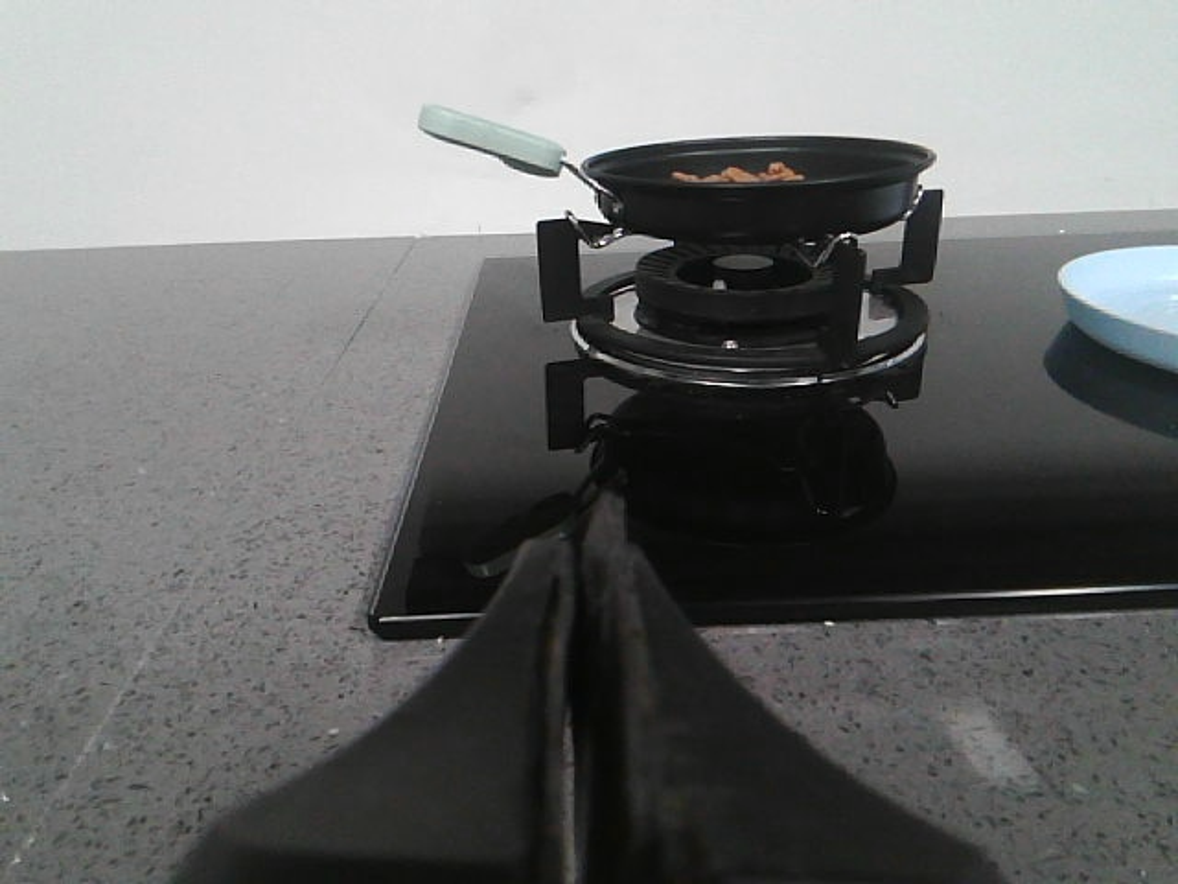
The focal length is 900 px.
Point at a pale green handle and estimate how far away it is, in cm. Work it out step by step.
Position in the image: (525, 151)
Edge pixels: (420, 117), (562, 164)
Span in the image = sqrt((562 - 420)^2 + (164 - 117)^2) = 150 px
Physical span ≈ 6.2 cm
Depth = focal length * physical span / span in the image = 900 * 6.2 / 150 = 37.2 cm
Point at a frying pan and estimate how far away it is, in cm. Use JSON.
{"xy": [856, 188], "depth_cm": 36.4}
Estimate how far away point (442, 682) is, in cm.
8.1
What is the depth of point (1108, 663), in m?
0.231
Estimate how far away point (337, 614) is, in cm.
25.9
